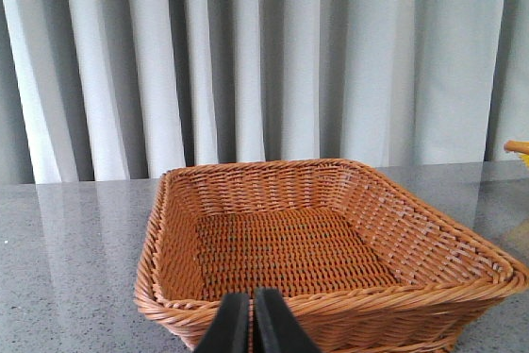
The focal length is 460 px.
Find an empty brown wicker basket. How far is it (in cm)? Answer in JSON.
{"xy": [334, 307], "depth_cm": 24.9}
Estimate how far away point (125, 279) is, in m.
0.421
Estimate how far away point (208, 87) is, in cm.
70.4
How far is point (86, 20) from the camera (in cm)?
65.6
